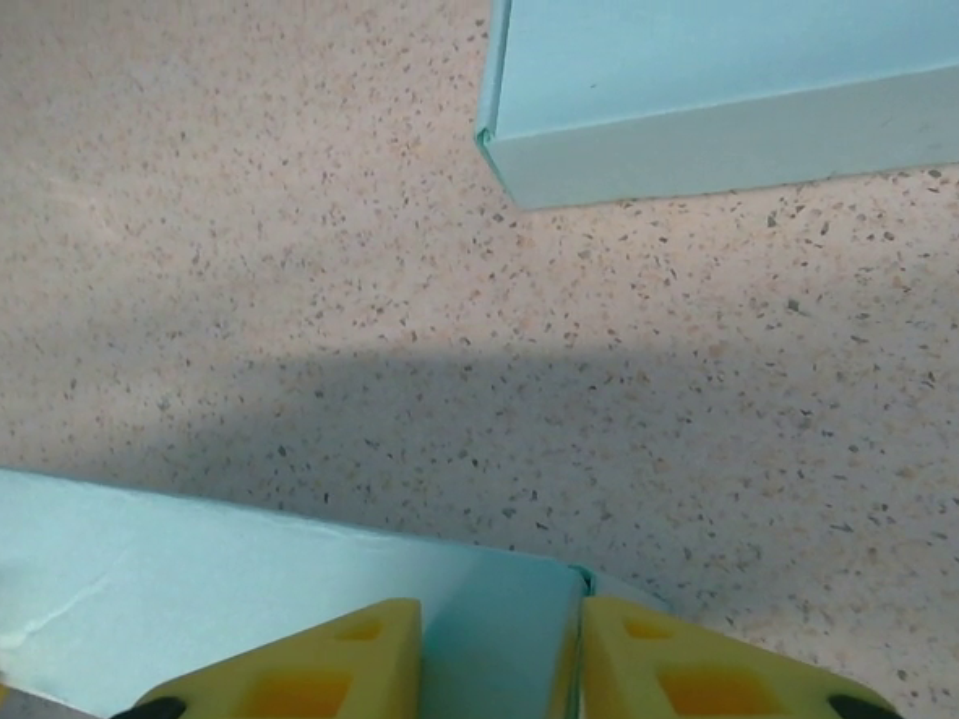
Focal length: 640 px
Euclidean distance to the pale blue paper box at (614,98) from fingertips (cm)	16.5
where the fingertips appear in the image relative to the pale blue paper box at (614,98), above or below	below
